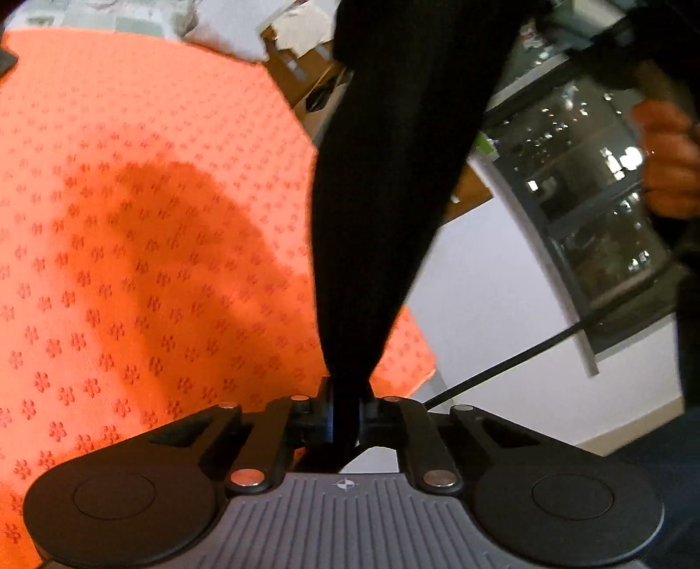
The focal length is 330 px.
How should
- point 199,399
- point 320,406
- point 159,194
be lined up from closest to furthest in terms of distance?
point 320,406, point 199,399, point 159,194

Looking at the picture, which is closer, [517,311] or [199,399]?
[199,399]

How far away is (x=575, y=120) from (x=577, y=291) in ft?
2.919

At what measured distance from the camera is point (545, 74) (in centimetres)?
112.5

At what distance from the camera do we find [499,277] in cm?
149.2

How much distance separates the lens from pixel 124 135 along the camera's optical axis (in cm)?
22.6

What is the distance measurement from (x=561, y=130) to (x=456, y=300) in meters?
1.085

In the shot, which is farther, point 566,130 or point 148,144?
point 566,130

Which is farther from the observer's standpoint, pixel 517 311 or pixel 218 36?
pixel 517 311

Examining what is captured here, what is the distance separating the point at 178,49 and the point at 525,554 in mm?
605

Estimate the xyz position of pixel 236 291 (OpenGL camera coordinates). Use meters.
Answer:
(-0.087, 0.010, -0.251)

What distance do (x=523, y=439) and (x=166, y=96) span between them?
43.8cm

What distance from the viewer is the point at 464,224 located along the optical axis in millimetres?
1519

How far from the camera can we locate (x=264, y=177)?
34.4 cm

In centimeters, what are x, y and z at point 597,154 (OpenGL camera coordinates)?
(127.1, 75.4, -115.1)

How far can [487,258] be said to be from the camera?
150.3cm

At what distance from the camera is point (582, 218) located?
1272 millimetres

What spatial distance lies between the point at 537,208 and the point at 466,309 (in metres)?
0.646

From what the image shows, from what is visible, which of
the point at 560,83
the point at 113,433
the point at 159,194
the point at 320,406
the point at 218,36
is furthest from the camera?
the point at 560,83

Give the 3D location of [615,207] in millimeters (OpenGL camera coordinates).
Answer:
(1346, 485, -1161)

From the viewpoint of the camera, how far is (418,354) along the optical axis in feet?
1.286

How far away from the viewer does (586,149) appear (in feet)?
3.861

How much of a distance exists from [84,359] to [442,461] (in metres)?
0.192
